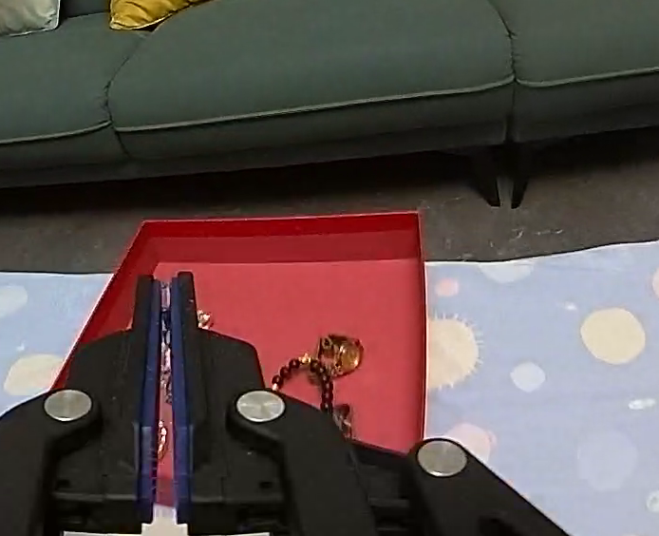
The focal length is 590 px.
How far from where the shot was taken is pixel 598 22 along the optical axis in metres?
0.86

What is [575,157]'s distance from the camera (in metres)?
1.21

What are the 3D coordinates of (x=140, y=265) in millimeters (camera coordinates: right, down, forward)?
(-161, 0, 485)

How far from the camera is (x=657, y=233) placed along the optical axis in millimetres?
1002

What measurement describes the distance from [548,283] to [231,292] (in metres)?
0.26

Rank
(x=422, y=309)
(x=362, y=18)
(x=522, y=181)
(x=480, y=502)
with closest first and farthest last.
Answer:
(x=480, y=502) < (x=422, y=309) < (x=362, y=18) < (x=522, y=181)

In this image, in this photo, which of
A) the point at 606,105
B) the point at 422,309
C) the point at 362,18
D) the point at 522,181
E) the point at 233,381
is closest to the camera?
the point at 233,381

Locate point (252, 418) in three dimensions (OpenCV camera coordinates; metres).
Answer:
(-0.010, 0.022, 0.083)

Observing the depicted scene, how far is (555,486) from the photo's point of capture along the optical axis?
1.070ft

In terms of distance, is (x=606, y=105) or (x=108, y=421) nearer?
(x=108, y=421)

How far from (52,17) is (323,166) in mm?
737

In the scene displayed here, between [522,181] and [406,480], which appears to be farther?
[522,181]

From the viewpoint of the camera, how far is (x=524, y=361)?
39.9cm

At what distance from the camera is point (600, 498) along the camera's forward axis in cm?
31.3

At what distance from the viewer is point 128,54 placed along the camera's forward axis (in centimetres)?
102.5

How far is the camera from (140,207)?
1.29 meters

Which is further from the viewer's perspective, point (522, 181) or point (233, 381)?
point (522, 181)

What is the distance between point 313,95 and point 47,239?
2.420ft

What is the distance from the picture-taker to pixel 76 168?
3.418 ft

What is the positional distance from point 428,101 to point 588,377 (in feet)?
2.05

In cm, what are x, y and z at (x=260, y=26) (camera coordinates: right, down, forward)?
(-11.4, -43.4, 99.0)

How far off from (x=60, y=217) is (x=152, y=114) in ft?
1.68

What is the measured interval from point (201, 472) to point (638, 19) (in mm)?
1037
